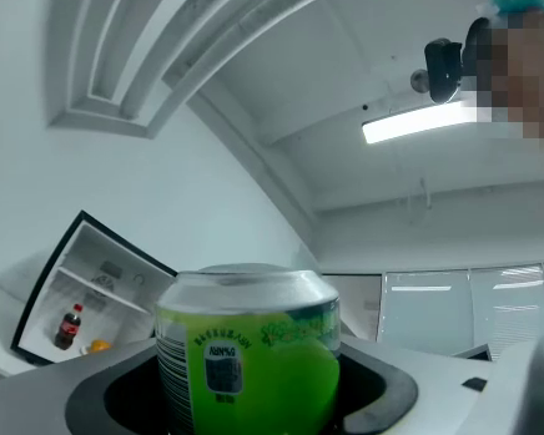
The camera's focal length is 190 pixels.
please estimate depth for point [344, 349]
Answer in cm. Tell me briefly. Point [344, 349] lies at roughly 7.3 centimetres from the camera.
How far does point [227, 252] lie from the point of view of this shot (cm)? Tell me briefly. Point [227, 252] sits 144.4 centimetres from the camera.
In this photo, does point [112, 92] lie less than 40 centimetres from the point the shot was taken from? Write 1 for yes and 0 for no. 0
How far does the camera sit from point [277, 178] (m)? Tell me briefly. The camera is separated from point [277, 178] by 2.464 metres.
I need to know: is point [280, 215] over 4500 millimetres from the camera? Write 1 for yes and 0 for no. 0
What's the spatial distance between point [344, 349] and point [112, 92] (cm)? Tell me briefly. The estimated distance from point [112, 92] to point [344, 349] is 155.7 centimetres.
